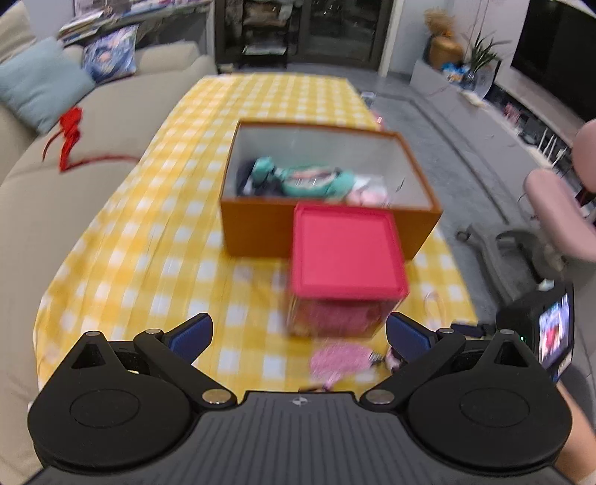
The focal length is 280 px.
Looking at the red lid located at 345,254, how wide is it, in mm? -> 113 millimetres.
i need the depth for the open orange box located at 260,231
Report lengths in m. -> 0.340 metres.
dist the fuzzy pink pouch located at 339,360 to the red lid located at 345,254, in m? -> 0.132 metres.
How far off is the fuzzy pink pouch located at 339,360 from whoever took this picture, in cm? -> 31.0 centimetres.
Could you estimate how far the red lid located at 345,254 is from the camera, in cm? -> 27.4 centimetres.
